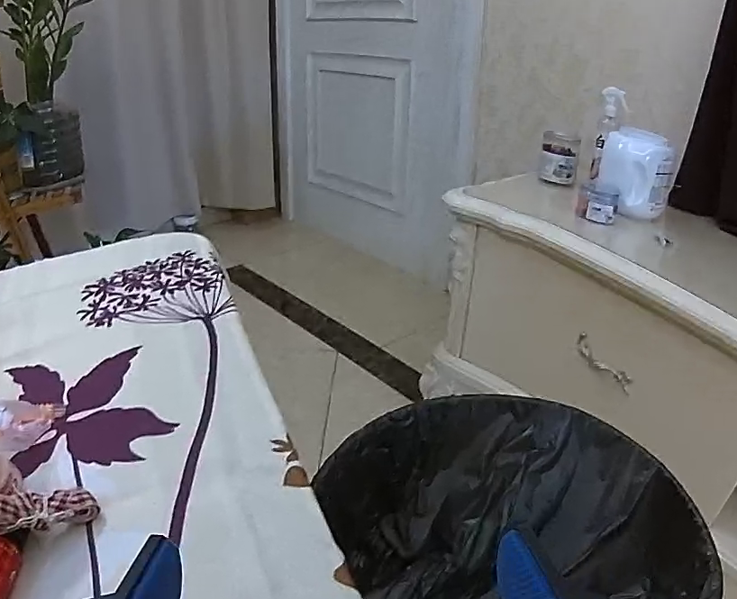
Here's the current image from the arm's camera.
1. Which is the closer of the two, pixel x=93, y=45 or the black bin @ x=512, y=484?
The black bin @ x=512, y=484, I think.
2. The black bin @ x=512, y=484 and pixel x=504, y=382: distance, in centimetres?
About 66.9 centimetres, straight-line.
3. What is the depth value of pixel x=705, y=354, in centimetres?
67.4 centimetres or so.
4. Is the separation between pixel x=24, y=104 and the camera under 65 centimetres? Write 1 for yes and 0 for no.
0
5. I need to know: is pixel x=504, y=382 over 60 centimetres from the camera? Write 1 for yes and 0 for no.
1
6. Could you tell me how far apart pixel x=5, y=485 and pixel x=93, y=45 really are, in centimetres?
Looks like 186.1 centimetres.
